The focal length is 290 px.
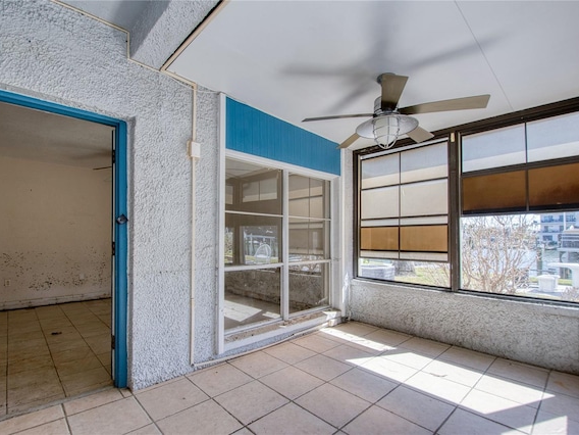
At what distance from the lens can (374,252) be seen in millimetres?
4411

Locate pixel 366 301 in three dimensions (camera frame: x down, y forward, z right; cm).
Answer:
(124, 429, 112)

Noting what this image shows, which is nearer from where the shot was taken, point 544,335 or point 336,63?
point 336,63

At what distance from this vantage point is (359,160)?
4.61 meters

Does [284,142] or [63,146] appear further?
[63,146]

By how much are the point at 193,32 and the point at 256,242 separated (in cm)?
216

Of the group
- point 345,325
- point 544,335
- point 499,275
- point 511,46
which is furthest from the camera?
point 345,325

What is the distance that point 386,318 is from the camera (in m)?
4.08

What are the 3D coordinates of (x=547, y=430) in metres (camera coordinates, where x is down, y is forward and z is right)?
(1.43, 2.02, 1.74)

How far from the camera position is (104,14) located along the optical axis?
204cm

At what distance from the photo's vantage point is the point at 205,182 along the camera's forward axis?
276 centimetres

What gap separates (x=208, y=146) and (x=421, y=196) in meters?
2.86

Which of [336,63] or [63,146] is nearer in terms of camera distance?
[336,63]

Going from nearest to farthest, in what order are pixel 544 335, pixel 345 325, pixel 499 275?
1. pixel 544 335
2. pixel 499 275
3. pixel 345 325

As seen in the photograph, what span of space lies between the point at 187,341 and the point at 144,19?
261 cm

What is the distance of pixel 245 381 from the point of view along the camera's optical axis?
2.49 metres

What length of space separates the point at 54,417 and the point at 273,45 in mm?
3092

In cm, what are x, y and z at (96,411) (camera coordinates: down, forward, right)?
(139, 199, -139)

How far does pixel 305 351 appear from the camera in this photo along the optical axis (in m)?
3.21

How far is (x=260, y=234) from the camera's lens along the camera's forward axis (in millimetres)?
3473

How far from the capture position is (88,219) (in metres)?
5.57

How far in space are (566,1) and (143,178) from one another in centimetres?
311

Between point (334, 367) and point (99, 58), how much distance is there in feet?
11.0
